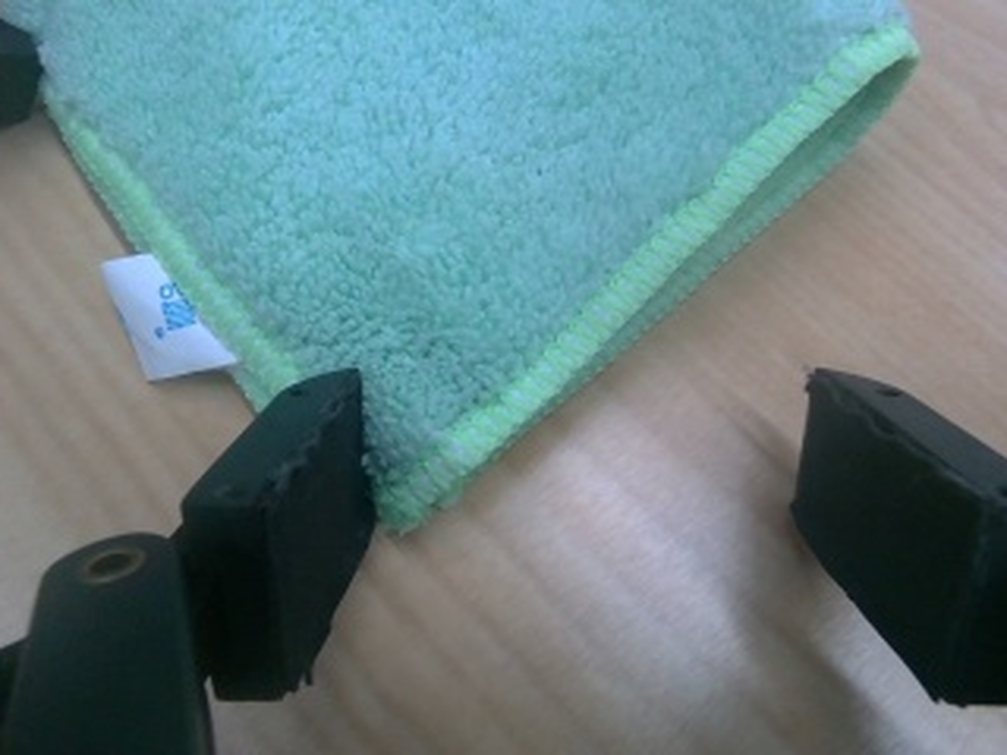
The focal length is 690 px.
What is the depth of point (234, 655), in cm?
6.7
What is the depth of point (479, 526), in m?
0.104
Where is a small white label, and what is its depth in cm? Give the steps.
Pixel: (180, 350)
Endpoints: (132, 343), (186, 299)
Apparent size = sqrt((186 - 132)**2 + (343 - 299)**2) = 70 px
True size ~ 1.1 cm
Depth = focal length * true size / apparent size = 690 * 1.1 / 70 = 10.8 cm
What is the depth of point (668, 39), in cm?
10.8
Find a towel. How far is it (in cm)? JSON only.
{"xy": [435, 187], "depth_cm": 11.2}
